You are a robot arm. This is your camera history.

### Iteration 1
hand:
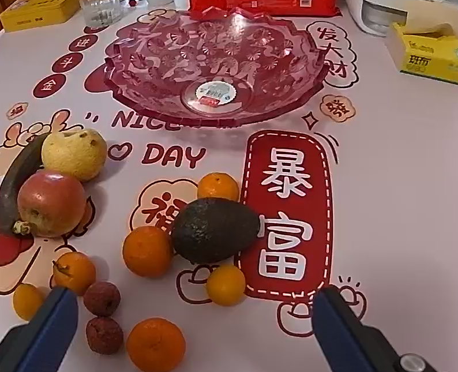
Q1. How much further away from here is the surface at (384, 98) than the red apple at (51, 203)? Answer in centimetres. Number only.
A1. 17.7


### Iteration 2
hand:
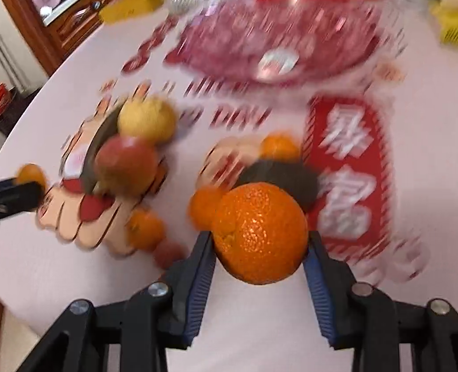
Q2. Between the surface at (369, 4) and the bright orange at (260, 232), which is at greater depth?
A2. surface at (369, 4)


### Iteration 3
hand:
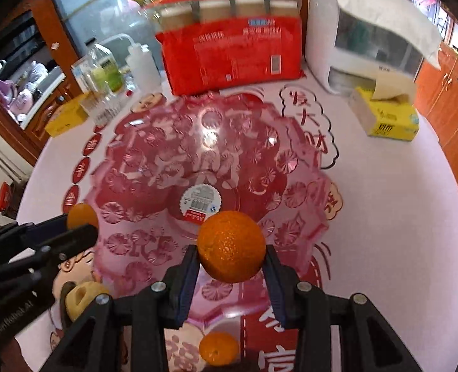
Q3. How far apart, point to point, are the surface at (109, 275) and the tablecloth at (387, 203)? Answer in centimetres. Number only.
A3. 36.8

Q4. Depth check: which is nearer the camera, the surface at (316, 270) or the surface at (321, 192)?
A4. surface at (321, 192)

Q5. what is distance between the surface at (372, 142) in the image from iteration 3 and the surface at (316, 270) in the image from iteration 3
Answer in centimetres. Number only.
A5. 25.2

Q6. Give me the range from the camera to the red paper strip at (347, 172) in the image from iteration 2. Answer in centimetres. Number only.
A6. 25.8

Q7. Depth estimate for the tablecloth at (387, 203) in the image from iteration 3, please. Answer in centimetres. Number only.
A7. 21.6

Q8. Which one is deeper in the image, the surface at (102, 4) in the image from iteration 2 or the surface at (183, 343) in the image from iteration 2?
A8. surface at (102, 4) in the image from iteration 2

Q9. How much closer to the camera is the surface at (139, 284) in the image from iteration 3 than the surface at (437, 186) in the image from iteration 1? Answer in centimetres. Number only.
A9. 22.6

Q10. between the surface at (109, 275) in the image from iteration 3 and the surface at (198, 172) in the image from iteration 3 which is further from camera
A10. surface at (198, 172) in the image from iteration 3

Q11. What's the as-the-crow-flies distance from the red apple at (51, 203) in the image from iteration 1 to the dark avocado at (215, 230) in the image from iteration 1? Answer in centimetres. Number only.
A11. 15.4

